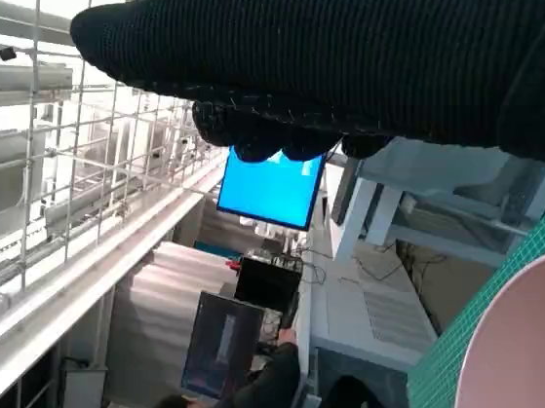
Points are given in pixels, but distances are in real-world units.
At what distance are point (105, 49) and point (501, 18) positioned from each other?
0.068m

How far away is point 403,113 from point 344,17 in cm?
1.8

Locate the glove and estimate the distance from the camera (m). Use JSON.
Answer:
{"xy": [357, 53], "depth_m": 0.062}

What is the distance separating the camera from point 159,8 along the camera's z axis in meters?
0.070

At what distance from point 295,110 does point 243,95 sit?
0.010m

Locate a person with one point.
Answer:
(239, 403)

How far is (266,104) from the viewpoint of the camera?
0.236 ft

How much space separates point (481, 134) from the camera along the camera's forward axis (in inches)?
2.45

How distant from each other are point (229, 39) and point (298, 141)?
0.179 ft

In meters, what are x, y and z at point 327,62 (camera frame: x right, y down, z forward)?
(0.009, -0.023, 0.064)

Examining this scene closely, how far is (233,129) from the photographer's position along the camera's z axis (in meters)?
0.105

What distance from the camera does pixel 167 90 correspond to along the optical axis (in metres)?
0.077

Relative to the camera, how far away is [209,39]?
68mm

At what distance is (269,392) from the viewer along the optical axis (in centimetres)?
127.4

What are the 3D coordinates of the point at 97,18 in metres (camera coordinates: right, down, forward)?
(-0.034, -0.036, 0.075)

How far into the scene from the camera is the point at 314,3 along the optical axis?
0.062 metres
